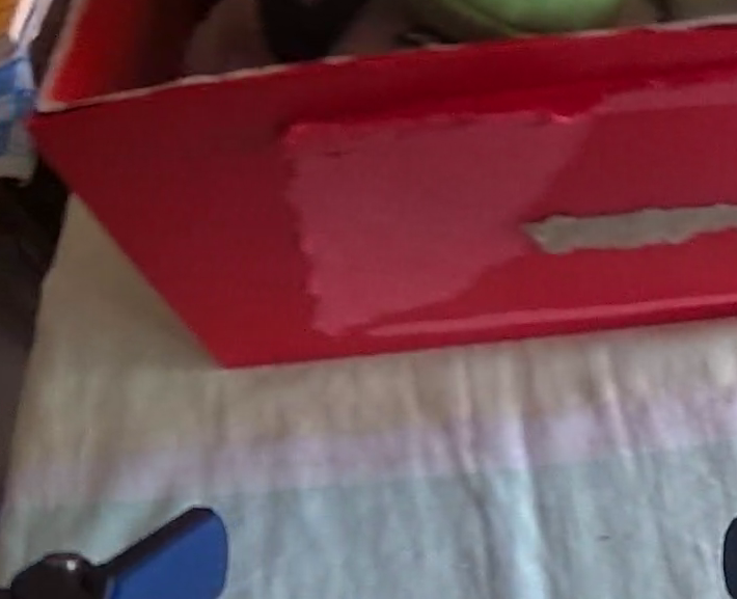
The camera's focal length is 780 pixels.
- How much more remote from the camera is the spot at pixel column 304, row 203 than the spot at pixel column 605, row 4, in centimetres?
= 3.5
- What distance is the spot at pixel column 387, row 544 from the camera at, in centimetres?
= 22.4
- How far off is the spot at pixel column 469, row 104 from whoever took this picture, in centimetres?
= 14.6
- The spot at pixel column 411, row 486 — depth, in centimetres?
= 23.1
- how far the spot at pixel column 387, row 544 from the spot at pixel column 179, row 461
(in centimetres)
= 7.8
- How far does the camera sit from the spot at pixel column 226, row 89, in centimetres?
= 14.9
